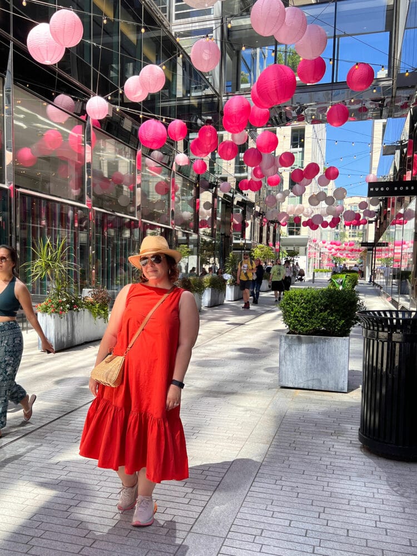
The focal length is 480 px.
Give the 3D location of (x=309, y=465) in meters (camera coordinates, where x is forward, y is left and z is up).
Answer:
(3.98, -0.85, -1.57)

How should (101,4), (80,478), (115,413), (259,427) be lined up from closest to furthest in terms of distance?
(115,413), (80,478), (259,427), (101,4)

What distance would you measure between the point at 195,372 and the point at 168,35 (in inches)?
643

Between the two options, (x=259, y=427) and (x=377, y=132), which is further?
(x=377, y=132)

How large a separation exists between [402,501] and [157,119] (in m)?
17.3

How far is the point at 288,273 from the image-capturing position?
99.0ft

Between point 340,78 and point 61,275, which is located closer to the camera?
point 61,275

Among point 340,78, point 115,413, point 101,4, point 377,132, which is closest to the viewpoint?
point 115,413

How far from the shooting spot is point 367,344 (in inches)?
165

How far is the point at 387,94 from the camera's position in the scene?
55.9 feet

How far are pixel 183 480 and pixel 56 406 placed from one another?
7.68 ft

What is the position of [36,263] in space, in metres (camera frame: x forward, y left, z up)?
(9.07, 3.27, 0.28)

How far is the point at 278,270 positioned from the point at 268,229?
2850 centimetres

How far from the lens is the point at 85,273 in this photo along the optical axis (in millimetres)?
14156

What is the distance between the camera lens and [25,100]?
11188 mm

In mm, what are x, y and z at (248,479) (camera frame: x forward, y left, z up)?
(3682, -312, -1561)

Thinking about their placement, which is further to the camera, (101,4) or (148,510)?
(101,4)

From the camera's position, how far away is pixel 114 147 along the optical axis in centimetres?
1570

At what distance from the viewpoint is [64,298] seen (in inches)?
356

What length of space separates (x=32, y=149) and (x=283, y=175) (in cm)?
6543

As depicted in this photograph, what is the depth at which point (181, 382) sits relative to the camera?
115 inches

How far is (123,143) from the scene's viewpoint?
1616cm

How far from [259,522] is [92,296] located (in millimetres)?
7410
